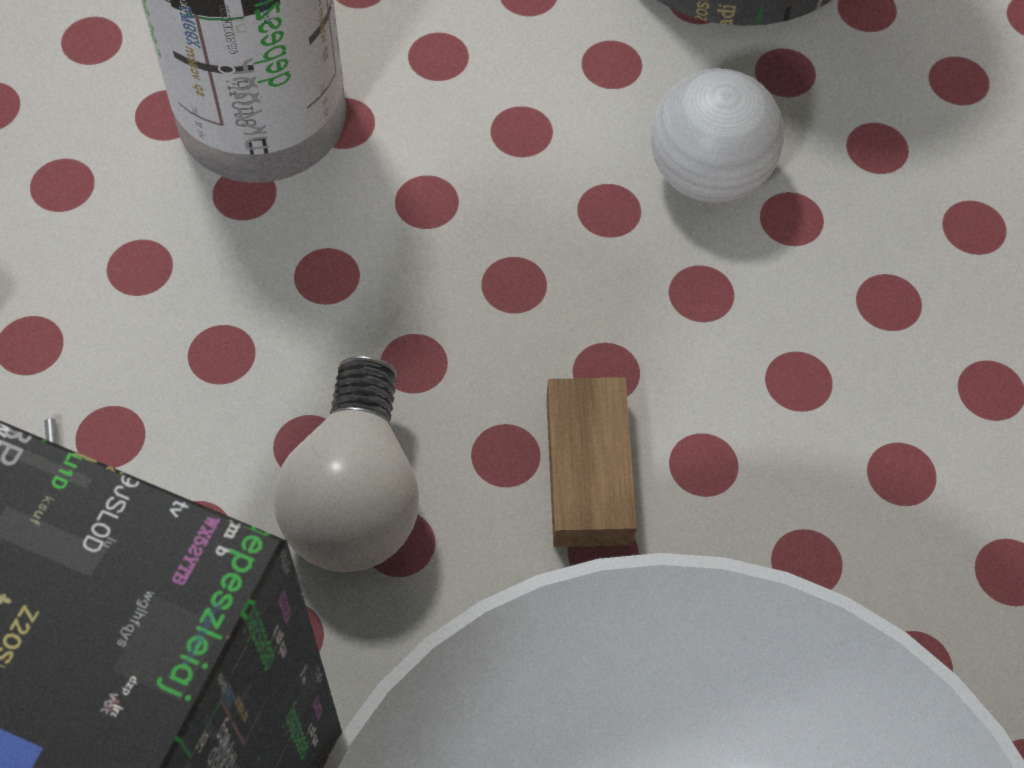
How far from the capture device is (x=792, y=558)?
0.441 m

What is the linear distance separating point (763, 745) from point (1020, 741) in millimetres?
72

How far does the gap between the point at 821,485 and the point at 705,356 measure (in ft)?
0.167

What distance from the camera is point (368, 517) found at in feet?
1.339

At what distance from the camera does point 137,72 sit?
0.512 meters

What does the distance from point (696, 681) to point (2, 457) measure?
198 millimetres

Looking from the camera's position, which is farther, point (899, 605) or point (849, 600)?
point (899, 605)

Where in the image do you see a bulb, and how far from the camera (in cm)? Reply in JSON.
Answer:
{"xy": [350, 477], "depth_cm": 40.8}

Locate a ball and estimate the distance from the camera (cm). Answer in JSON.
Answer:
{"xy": [717, 135], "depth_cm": 46.1}

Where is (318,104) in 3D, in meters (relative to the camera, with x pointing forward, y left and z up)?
(0.475, 0.058, 0.083)

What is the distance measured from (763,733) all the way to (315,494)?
12.8 centimetres

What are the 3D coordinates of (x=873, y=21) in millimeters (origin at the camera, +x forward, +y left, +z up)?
(527, -119, 120)

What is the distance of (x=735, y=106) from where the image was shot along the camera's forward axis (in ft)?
1.514

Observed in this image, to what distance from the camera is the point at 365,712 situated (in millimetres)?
361

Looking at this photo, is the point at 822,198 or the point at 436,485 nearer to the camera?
the point at 436,485

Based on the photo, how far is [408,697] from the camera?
37.0 centimetres

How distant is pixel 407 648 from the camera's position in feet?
1.401

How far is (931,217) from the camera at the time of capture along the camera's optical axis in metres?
0.493

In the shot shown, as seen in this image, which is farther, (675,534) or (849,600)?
(675,534)
